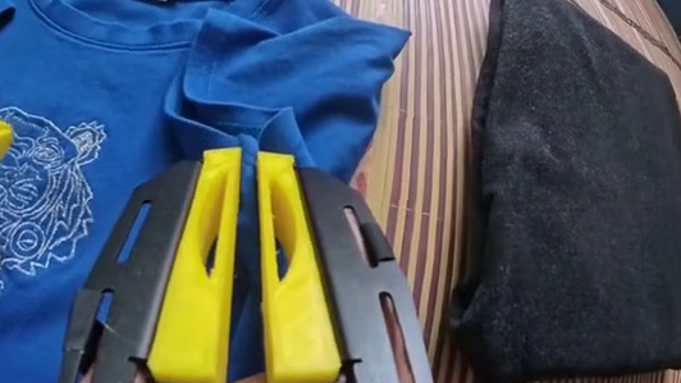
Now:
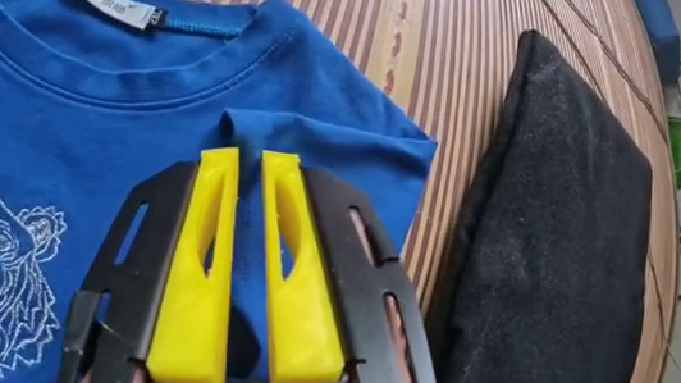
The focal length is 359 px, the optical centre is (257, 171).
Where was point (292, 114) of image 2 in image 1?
[292, 40]
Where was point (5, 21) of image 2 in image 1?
[59, 4]
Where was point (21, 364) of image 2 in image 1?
[54, 261]
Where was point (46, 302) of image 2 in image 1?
[84, 198]
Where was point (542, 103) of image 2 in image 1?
[521, 10]
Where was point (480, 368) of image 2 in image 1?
[529, 240]
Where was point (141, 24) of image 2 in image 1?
out of view
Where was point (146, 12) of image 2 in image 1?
out of view
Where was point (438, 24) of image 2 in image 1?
out of view
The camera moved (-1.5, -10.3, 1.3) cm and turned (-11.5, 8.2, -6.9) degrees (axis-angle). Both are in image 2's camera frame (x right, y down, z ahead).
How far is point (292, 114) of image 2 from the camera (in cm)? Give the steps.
In image 1: (292, 40)
Lens distortion: small
With the camera's turn undone = (292, 40) rotated by (11.5, -8.2, 6.9) degrees = (263, -45)
Shift in y = -45 − 114 = -159 px
Pixels from centre = -45 − 171 = -216 px
Depth = (focal length × move down − pixels from centre × move ahead) ÷ shift = (359 × (-10.3) − (-216) × 1.3) ÷ (-159) = (-3697.7 − (-280.8)) ÷ (-159) = -3416.9 ÷ (-159) = 21.5 cm
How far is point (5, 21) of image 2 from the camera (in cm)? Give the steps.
In image 1: (59, 4)
Lens distortion: too large to triangulate
Estimated depth ≈ 17.3 cm
